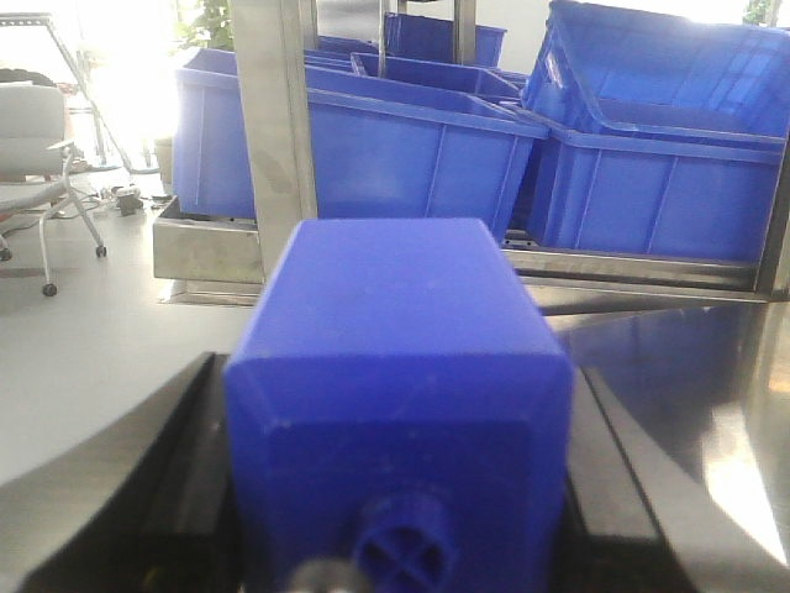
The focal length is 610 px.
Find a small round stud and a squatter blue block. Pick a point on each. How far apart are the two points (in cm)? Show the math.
Small round stud: pixel (400, 556), depth ≈ 7.5 cm
Squatter blue block: pixel (400, 309), depth ≈ 8.7 cm
Offset across the image ≈ 3.0 cm
Depth offset = 8.7 − 7.5 = 1.2 cm
Straight-line distance = √(offset across the image² + depth offset²) = √(3.0² + 1.2²) = 3.2 cm
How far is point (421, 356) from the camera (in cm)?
7.3
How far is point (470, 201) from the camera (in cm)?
78.5
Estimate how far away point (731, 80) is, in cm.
95.1
